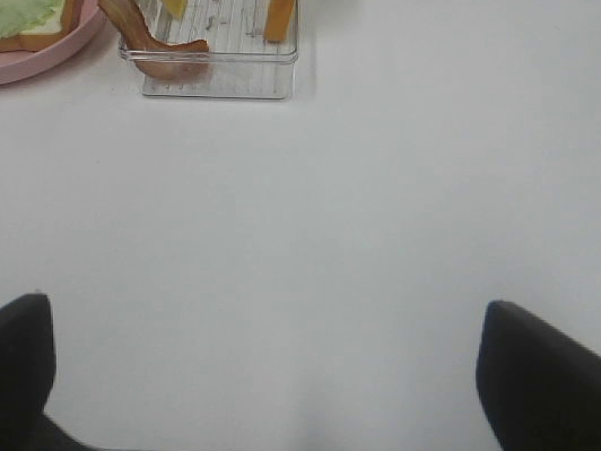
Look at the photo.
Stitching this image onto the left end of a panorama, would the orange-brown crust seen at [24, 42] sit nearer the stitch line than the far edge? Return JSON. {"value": "no"}
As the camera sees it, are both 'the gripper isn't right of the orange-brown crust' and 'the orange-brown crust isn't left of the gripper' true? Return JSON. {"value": "no"}
